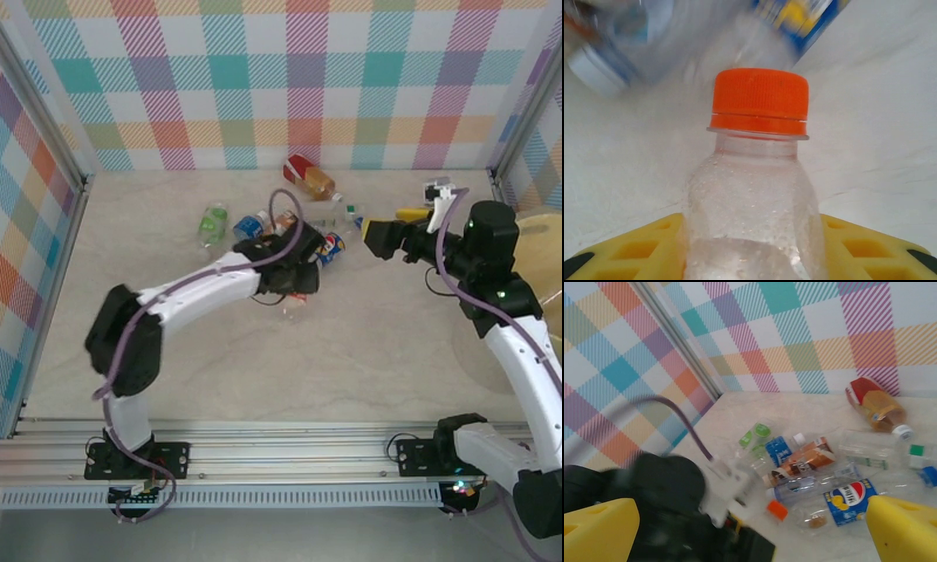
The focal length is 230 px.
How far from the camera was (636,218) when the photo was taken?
7.22 inches

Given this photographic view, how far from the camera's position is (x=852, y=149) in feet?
0.73

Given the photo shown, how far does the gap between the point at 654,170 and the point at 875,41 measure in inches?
9.67

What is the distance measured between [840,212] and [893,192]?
0.06 meters

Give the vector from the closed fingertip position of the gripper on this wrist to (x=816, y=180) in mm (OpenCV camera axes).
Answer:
(63, 2, 120)

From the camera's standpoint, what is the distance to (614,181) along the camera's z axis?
181mm

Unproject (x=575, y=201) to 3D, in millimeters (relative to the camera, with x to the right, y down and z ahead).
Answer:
(-133, 47, 176)

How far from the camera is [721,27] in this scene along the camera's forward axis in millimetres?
199

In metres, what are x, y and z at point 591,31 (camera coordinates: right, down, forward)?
(-0.106, -0.074, 0.154)

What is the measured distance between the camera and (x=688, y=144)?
19.3 centimetres

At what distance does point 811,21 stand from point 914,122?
0.17 metres

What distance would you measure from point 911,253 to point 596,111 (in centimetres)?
21.0

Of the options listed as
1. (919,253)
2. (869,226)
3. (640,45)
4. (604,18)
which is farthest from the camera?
(869,226)

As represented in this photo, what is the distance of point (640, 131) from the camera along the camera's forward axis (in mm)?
186

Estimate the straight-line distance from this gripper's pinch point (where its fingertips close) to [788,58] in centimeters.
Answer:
11.4

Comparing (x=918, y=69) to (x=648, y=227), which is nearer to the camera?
(x=648, y=227)

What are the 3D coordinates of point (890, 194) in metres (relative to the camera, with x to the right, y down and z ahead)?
(0.144, 0.053, 0.228)

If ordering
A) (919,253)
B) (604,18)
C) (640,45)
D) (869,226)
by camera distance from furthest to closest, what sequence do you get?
(869,226) → (640,45) → (604,18) → (919,253)

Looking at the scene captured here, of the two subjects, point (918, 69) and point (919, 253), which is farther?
point (918, 69)

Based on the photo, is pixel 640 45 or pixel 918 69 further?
pixel 918 69

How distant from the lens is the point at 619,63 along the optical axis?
14.8 cm

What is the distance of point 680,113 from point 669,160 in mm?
40

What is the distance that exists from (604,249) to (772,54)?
0.452ft

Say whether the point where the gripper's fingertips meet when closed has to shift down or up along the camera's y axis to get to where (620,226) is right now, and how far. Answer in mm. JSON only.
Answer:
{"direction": "down", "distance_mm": 33}

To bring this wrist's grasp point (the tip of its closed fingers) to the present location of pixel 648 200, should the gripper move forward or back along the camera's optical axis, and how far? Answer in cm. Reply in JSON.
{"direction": "forward", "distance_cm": 9.3}

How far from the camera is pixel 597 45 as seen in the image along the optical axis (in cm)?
14.6

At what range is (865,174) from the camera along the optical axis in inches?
8.78
